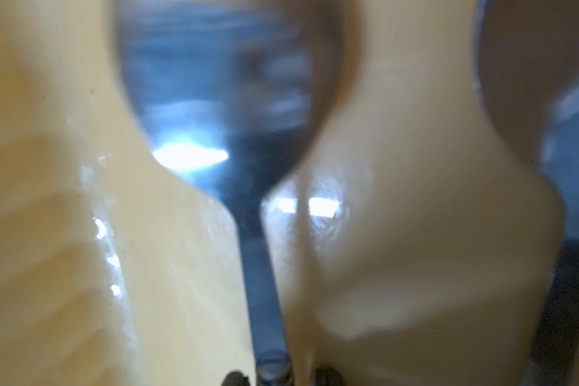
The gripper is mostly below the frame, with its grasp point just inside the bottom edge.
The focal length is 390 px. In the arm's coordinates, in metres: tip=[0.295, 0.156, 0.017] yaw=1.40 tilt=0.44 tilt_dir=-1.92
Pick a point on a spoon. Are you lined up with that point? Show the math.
Spoon: pixel (231, 8)
Spot straight below the gripper: (279, 384)
Error right in the picture ~ -0.011 m
Error up in the picture ~ 0.080 m
Picture right, in the arm's axes = (cos(yaw), sin(yaw)) = (cos(1.40), sin(1.40)) = (0.170, 0.985)
Picture up, in the arm's axes = (-sin(yaw), cos(yaw)) = (-0.985, 0.170)
Move = error right * picture right + error up * picture up = -0.011 * (0.170, 0.985) + 0.080 * (-0.985, 0.170) = (-0.081, 0.003) m
New position = tip + move = (0.295, 0.156) + (-0.081, 0.003) = (0.214, 0.159) m
Distance to move = sqrt((-0.081)**2 + 0.003**2) = 0.081 m
Lined up (within 0.02 m)? 0.081 >= 0.02, so no
